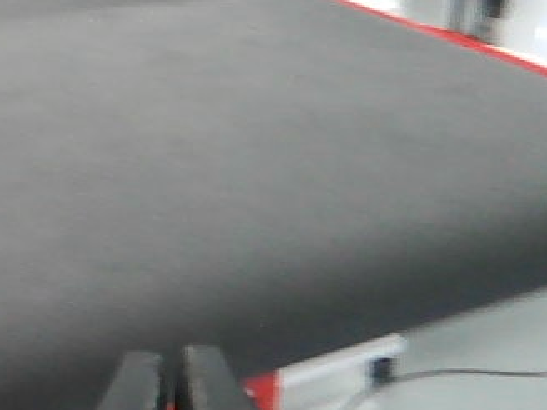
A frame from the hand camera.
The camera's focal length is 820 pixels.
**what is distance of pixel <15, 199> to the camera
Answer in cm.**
53.0

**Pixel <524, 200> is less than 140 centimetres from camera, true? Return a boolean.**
true

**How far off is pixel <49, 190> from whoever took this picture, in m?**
0.545

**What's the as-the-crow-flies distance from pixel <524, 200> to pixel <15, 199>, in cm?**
34.0

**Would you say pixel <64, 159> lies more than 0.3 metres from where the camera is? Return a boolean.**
true

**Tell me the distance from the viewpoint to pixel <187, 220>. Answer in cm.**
51.4

